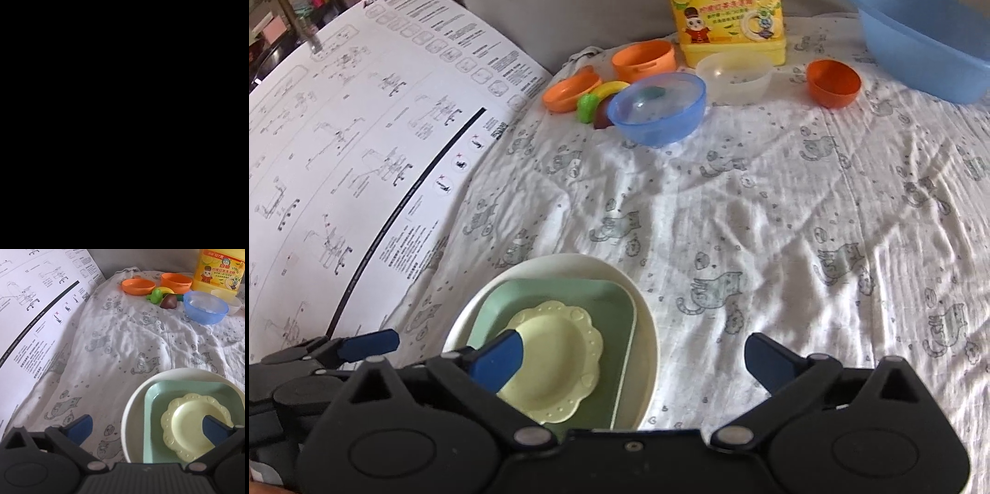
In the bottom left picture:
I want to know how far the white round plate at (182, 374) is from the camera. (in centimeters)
The white round plate at (182, 374) sits about 24.0 cm away.

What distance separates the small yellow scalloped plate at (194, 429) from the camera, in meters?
Looks like 0.193 m.

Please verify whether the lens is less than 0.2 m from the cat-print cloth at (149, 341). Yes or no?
No

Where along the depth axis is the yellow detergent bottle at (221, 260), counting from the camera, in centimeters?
Maybe 35.0 cm.

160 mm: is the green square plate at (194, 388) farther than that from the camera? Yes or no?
Yes

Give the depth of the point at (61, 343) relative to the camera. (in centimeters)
About 34.7 cm.

